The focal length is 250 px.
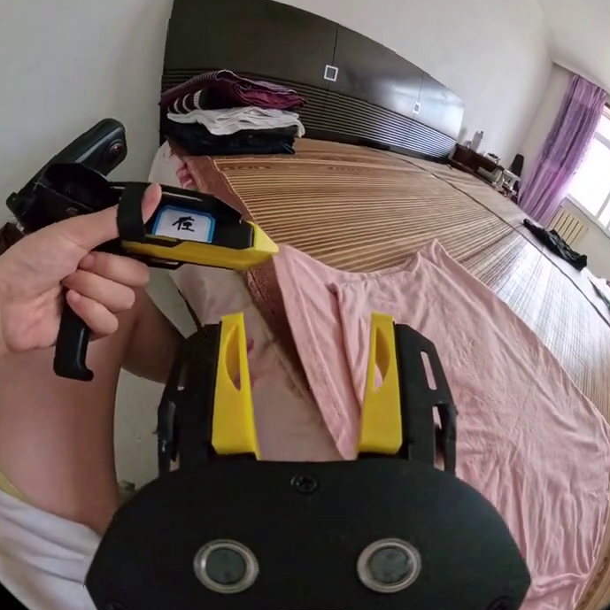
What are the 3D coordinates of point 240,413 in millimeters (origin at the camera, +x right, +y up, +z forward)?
(-19, -32, 70)

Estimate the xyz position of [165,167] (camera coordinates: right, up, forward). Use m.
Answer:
(-0.458, 0.434, 0.664)

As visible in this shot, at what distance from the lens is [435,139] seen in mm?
1666

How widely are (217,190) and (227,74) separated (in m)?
0.385

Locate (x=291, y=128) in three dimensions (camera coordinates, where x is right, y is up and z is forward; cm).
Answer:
(-4.6, 56.6, 68.8)

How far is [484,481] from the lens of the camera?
0.195 m

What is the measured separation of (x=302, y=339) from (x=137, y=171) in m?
1.222

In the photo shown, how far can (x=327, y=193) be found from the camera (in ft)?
1.938

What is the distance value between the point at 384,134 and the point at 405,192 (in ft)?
3.112

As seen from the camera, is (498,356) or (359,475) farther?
(498,356)

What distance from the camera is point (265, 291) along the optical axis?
1.024 ft

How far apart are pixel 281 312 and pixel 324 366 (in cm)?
8.9

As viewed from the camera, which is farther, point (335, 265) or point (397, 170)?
point (397, 170)

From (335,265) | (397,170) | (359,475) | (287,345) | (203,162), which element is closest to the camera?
(359,475)

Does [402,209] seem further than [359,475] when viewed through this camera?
Yes

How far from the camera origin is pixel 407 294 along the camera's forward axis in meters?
0.373

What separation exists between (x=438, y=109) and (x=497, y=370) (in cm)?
217.7

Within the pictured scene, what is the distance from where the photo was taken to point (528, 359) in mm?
335

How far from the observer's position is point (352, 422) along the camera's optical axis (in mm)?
215

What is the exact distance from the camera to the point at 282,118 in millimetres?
645

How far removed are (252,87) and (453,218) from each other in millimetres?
772

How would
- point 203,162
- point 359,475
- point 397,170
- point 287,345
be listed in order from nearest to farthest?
point 359,475 < point 287,345 < point 203,162 < point 397,170

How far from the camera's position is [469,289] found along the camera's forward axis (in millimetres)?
434
